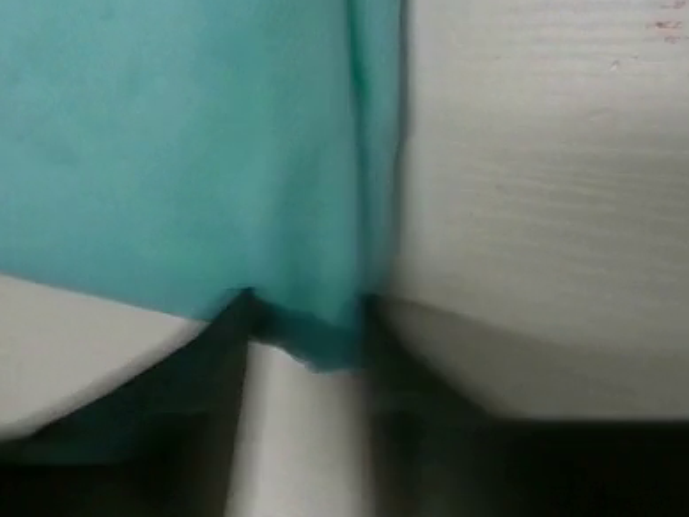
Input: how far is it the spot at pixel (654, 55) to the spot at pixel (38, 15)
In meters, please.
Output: 0.148 meters
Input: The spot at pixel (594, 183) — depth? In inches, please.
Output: 4.8 inches
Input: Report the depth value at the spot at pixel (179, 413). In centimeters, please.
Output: 8.3 centimeters
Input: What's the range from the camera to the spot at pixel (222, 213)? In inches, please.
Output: 6.4 inches
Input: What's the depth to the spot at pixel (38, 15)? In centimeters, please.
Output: 17.5 centimeters
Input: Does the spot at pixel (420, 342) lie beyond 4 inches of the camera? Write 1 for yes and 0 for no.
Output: 1
